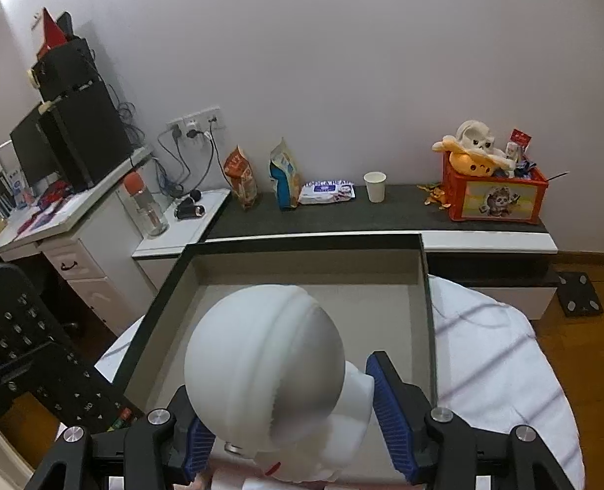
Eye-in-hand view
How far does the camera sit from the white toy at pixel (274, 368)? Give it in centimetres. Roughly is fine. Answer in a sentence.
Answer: The camera is separated from the white toy at pixel (274, 368) by 6 centimeters.
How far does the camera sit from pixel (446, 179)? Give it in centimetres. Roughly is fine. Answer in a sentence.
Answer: The camera is separated from pixel (446, 179) by 95 centimeters.
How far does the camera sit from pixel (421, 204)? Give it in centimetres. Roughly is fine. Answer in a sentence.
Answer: The camera is separated from pixel (421, 204) by 97 centimeters.
